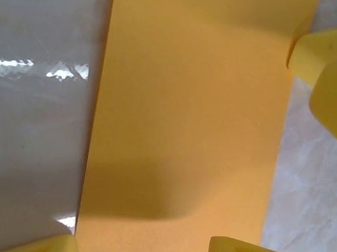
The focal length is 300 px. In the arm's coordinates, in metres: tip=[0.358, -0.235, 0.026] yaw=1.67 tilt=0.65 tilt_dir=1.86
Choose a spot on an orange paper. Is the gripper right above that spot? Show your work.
Orange paper: at (183, 146)
Spot straight below the gripper: (122, 232)
Offset right in the picture ≈ 0.025 m
Offset up in the picture ≈ 0.026 m
Picture right, in the arm's axes = (cos(yaw), sin(yaw)) = (cos(1.67), sin(1.67)) = (-0.099, 0.995)
Picture up, in the arm's axes = (-sin(yaw), cos(yaw)) = (-0.995, -0.099)
Move = offset right × picture right + offset up × picture up = 0.025 × (-0.099, 0.995) + 0.026 × (-0.995, -0.099) = (-0.028, 0.022) m
Goal = tip + move = (0.358, -0.235) + (-0.028, 0.022) = (0.330, -0.213) m
Distance to move = √((-0.028)² + 0.022²) = 0.036 m
Lined up (within 0.02 m)? 0.036 ≥ 0.02, so no
